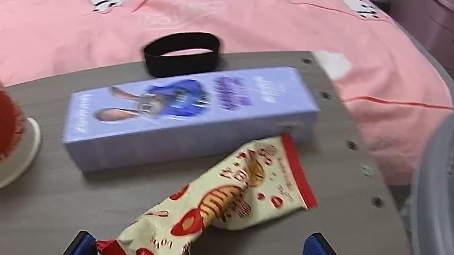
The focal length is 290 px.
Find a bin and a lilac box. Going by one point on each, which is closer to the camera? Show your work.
Bin: pixel (430, 12), depth: about 114.7 cm
Lilac box: pixel (182, 117), depth: about 16.0 cm
Compare the depths: 16.0 < 114.7
Closer to the camera: lilac box
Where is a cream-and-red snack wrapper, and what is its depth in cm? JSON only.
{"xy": [259, 183], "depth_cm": 16.0}
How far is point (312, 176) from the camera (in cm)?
17.3
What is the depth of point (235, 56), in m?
0.246
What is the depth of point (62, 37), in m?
0.403
